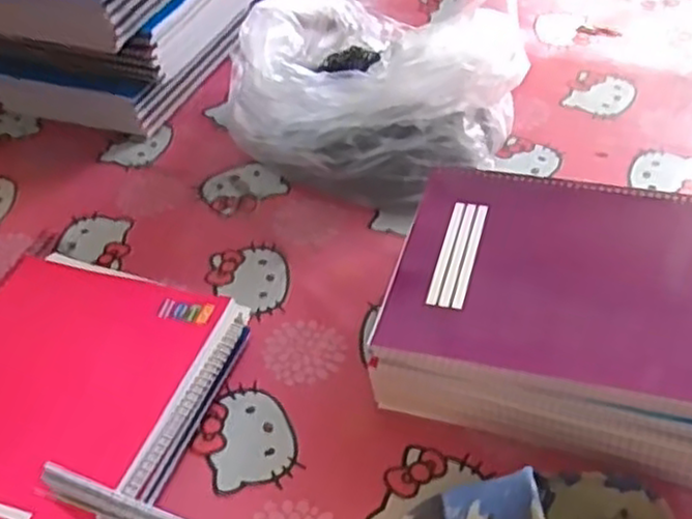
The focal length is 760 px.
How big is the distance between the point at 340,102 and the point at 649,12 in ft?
1.63

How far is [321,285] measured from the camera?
2.185 ft

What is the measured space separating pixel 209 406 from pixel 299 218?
220 mm

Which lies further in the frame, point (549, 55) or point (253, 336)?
point (549, 55)

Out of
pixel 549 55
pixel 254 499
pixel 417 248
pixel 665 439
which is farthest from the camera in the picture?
pixel 549 55

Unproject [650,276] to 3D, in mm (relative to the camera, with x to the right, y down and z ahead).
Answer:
(223, 12, 548)

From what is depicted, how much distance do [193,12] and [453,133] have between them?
0.34 metres

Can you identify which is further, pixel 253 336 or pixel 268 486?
pixel 253 336

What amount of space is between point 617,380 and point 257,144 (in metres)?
0.43

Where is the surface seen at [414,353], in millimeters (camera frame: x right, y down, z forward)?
(48, 65, 525)

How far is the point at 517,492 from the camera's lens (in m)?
0.46

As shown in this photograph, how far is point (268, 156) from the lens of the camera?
0.76 meters

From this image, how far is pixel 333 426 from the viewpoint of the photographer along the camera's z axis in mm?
567

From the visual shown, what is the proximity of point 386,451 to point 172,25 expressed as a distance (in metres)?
0.52

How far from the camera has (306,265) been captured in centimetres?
68.6

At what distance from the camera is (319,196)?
2.479 ft

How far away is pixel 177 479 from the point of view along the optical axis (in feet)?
1.78

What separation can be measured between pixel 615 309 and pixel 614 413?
0.268ft

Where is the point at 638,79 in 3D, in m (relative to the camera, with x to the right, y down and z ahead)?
(0.333, -0.205, 0.844)

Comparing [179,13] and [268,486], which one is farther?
[179,13]

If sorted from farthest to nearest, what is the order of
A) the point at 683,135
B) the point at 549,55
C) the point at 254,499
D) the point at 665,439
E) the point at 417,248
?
the point at 549,55 → the point at 683,135 → the point at 417,248 → the point at 254,499 → the point at 665,439

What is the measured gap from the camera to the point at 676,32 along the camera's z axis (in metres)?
0.90

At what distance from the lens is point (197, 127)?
0.87 m
